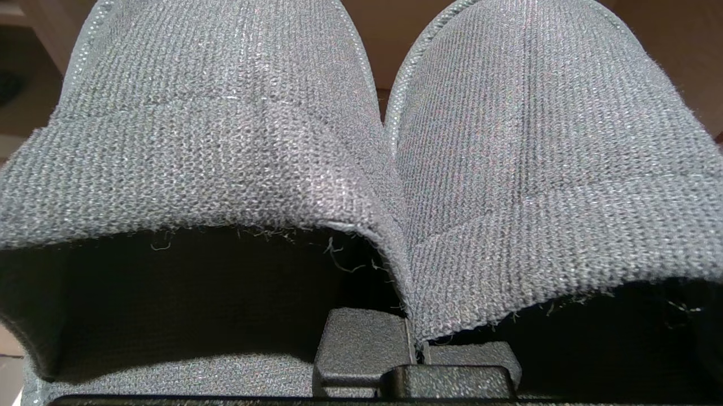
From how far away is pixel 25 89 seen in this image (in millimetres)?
974

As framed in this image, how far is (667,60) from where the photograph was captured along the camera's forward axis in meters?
0.766

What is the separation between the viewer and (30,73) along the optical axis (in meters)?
1.016

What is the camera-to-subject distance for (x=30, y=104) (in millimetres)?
943

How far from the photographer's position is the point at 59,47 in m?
0.620

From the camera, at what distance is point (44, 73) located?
1.019 metres
